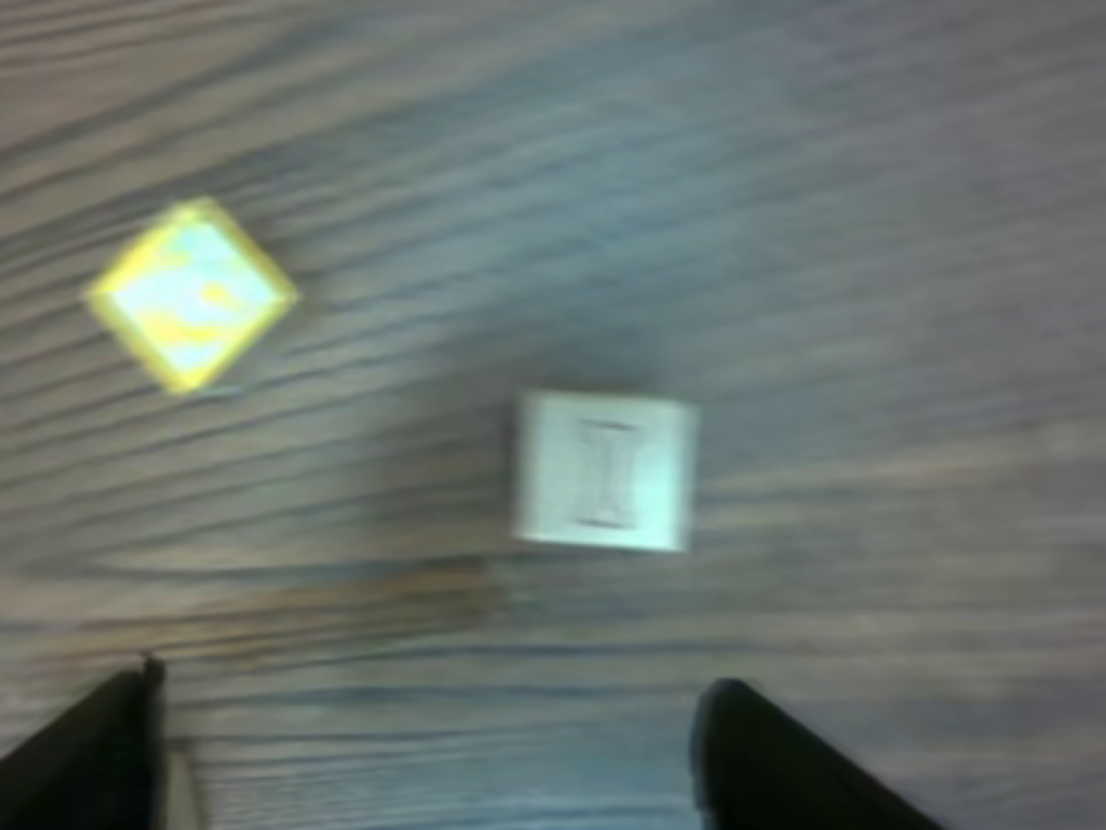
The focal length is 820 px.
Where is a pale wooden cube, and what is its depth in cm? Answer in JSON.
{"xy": [606, 444], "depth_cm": 15.9}
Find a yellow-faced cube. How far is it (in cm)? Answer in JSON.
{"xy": [191, 297], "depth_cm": 16.5}
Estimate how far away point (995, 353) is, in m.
0.179
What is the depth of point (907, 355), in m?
0.181
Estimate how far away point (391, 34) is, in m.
0.189
